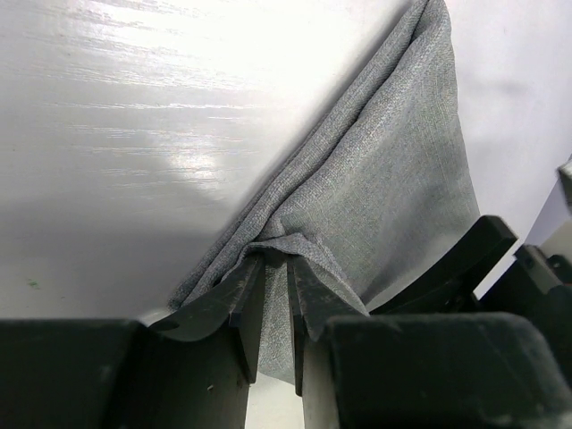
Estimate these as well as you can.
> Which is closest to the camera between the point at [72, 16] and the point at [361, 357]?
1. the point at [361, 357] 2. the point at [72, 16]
1. the point at [361, 357]
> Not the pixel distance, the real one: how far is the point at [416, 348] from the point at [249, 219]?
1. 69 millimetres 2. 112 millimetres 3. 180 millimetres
2. 112 millimetres
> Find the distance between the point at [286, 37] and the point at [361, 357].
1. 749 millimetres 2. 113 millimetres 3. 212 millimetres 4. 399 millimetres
2. 113 millimetres
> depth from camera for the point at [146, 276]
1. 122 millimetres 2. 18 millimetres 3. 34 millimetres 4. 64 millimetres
1. 122 millimetres
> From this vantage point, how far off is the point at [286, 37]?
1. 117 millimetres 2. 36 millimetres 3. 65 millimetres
1. 117 millimetres
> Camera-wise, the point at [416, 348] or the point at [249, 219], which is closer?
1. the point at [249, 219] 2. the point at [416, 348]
2. the point at [416, 348]
